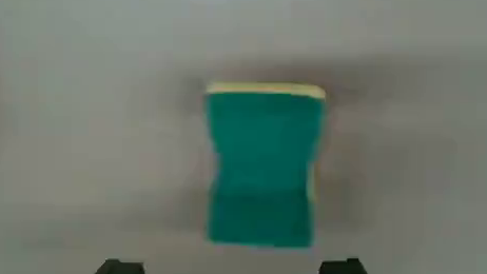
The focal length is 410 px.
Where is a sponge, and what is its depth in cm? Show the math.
Location: (265, 167)
Edge pixels: (265, 83), (265, 246)
Span in the image = 246 - 83 = 163 px
Physical span ~ 10.2 cm
Depth = focal length * physical span / span in the image = 410 * 10.2 / 163 = 25.7 cm
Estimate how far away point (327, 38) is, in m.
0.251
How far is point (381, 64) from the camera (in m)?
0.254
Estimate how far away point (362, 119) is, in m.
0.265
